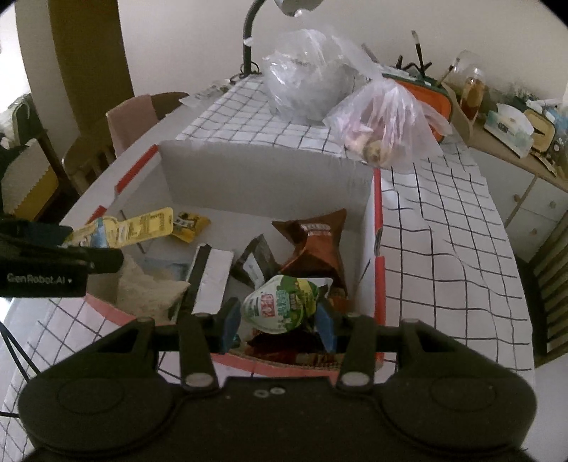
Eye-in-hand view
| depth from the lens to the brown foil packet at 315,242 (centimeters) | 26.4 |
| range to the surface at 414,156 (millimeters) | 411 |
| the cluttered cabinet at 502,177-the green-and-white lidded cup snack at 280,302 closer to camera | green-and-white lidded cup snack |
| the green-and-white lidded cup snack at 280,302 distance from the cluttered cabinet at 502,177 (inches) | 30.9 |
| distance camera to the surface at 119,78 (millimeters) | 1806 |
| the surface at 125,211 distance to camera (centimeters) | 26.8 |
